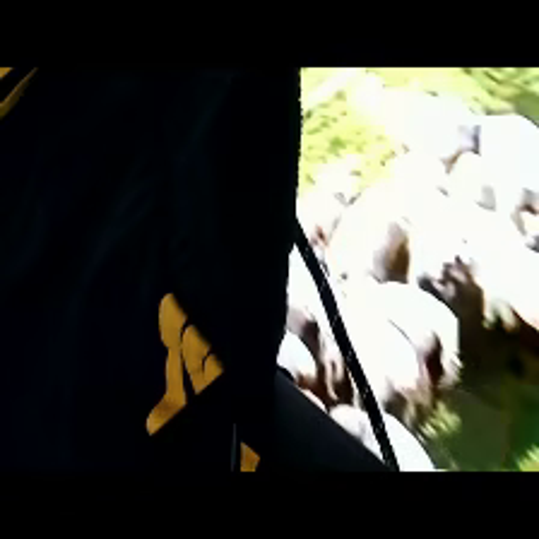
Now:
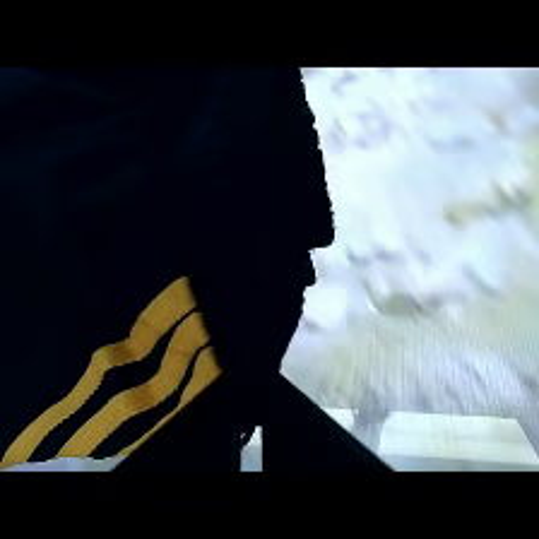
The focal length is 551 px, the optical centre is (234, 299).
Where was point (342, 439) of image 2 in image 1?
on the gripper
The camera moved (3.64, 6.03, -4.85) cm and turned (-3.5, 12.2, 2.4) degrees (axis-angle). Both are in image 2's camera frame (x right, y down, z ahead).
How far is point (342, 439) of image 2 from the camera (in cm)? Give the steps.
Same point in image 1: it moves with the camera, so can't triangulate
Depth by eye ~ 11.5 cm
